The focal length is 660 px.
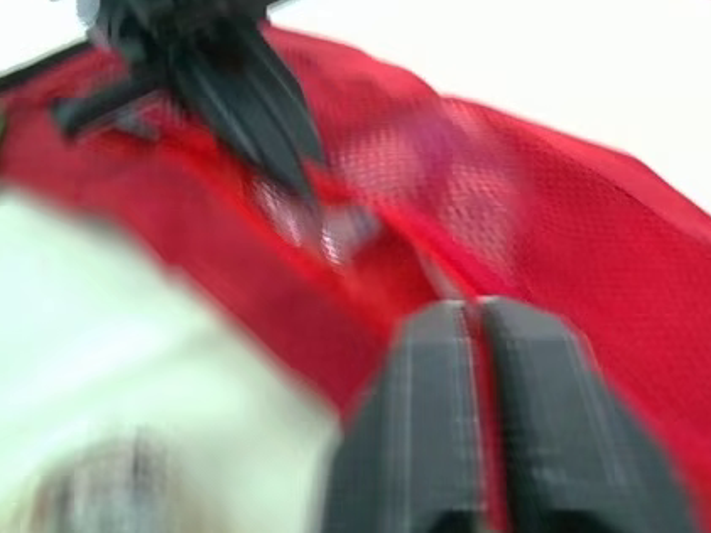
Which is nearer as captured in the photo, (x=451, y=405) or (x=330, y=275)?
(x=451, y=405)

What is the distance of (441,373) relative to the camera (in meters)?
0.07

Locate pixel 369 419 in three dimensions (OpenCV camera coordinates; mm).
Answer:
(2, 16, 68)

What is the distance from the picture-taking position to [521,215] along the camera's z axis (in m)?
0.21

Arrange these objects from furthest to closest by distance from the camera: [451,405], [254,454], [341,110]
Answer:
[341,110], [254,454], [451,405]

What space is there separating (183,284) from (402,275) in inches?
3.13

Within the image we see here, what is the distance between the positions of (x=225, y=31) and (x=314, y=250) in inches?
3.06

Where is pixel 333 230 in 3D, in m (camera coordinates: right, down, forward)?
(-0.006, -0.011, 0.198)

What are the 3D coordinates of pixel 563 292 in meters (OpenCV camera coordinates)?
(0.061, 0.007, 0.190)

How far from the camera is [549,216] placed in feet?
0.70

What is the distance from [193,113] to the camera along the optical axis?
225 millimetres

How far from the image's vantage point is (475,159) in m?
0.23

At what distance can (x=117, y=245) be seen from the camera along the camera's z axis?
0.24m

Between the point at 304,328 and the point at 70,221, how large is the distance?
0.11 metres

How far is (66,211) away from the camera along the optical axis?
10.22 inches

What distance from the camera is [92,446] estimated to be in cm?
18.2

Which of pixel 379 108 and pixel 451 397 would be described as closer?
pixel 451 397

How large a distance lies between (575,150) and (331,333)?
0.11 m

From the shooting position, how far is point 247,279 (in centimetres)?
21.3

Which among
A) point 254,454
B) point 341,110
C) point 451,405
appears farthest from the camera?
point 341,110

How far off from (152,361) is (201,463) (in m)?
0.04

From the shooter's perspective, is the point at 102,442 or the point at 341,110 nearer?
the point at 102,442

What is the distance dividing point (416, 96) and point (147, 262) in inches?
4.54
